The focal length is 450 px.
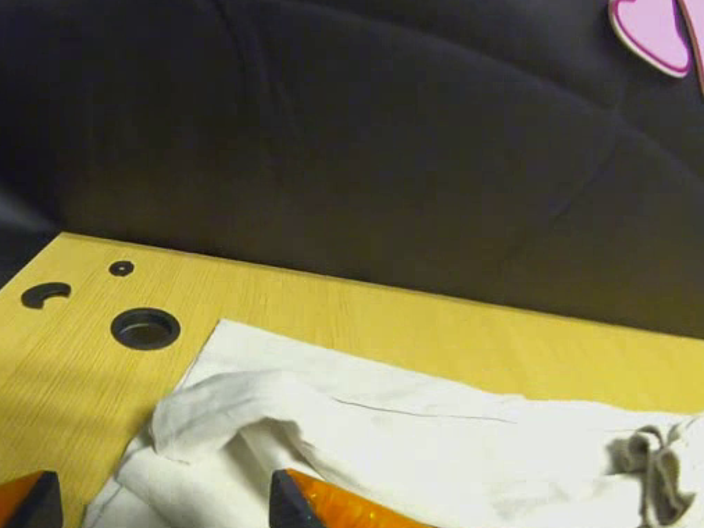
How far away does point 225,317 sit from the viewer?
352mm

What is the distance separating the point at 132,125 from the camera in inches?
11.68

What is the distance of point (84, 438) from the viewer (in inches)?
8.15

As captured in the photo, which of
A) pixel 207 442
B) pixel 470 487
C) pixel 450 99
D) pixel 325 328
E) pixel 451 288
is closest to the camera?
pixel 207 442

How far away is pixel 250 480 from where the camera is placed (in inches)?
8.34

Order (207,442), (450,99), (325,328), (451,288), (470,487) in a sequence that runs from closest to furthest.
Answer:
(207,442), (470,487), (450,99), (325,328), (451,288)

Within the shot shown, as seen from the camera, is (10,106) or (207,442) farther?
(10,106)

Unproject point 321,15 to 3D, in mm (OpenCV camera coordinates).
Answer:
(-2, -182, 253)

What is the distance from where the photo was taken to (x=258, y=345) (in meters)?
0.327

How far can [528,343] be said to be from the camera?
459mm

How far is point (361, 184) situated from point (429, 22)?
158 mm

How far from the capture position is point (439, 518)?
21.6 cm

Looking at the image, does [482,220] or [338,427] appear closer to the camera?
[338,427]

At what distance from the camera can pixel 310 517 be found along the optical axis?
113 millimetres

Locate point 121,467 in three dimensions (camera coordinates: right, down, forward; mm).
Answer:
(-116, 130, 196)

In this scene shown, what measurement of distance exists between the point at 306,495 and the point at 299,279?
0.314m

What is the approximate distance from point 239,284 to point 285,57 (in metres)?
0.230

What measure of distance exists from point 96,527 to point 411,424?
21.4 cm

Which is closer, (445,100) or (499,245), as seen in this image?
(445,100)

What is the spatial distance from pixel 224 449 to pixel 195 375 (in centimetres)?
7.6

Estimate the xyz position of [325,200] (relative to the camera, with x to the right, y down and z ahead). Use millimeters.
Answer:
(-21, -60, 373)

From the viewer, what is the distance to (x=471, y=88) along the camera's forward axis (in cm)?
30.1

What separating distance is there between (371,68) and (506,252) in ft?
0.789
